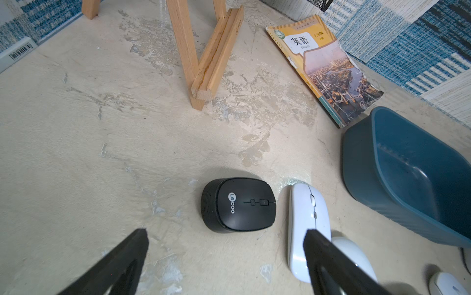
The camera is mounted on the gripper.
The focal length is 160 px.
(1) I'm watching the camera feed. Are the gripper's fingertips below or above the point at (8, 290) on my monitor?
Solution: Above
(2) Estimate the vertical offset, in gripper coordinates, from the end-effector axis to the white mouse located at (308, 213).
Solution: 82 mm down
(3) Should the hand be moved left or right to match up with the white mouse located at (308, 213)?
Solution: Right
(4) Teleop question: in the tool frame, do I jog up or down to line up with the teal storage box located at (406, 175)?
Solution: Down
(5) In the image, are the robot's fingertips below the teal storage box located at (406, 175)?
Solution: Yes
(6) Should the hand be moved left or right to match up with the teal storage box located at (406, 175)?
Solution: Right
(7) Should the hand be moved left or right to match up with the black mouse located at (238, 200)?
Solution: Right
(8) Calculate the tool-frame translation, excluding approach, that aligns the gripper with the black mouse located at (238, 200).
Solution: 11 mm right and 48 mm down
